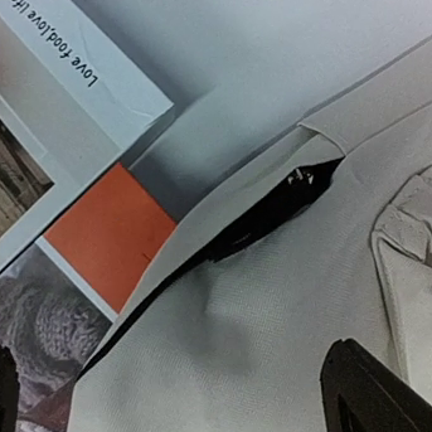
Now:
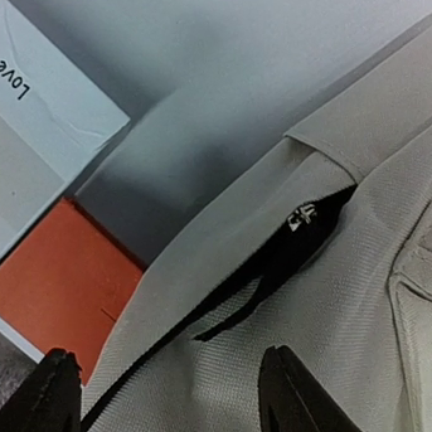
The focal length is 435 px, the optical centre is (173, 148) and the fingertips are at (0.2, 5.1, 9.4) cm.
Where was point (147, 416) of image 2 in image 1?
[168, 326]
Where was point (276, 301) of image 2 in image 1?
[274, 238]
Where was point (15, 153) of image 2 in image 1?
[84, 126]
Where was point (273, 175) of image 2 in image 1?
[285, 152]
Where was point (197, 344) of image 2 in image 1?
[212, 272]
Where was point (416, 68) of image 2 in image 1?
[412, 72]
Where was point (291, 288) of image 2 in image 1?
[287, 229]
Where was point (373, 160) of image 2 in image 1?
[360, 139]
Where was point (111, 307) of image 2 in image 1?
[149, 251]
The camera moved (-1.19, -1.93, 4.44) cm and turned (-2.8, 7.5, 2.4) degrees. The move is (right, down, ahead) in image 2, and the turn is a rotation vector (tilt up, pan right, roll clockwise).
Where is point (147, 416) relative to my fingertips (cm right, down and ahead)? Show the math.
Match in image 1: (168, 326)
Lens distortion: too large to triangulate
Estimated depth ~ 11.1 cm
Right of the camera ~ -0.8 cm
Down from the camera ~ 7.9 cm
From the fingertips = (right, down, depth) - fingertips = (-0.8, 7.9, 11.1) - (0.2, 5.1, 9.4) = (-1.0, 2.8, 1.7) cm
Between the fingers? no
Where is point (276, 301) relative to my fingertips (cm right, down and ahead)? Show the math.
Match in image 1: (274, 238)
Lens distortion: significant, but it mostly cancels in the depth
With the camera's turn undone = (274, 238) rotated by (2.8, -7.5, -2.4) degrees = (218, 211)
Shift in y = 211 - 301 = -90 px
Pixels from centre = 211 - 148 = 63 px
Depth = (focal length * move down - pixels from centre * move ahead) / shift = (435 * (-1.93) - 63 * 4.44) / (-90) = (-839.55 - 279.72) / (-90) = -1119.27 / (-90) = 12.4 cm
Right of the camera ~ 3.1 cm
Down from the camera ~ 4.6 cm
From the fingertips = (right, down, depth) - fingertips = (3.1, 4.6, 12.4) - (0.2, 5.1, 9.4) = (2.9, -0.5, 3.0) cm
Between the fingers? no
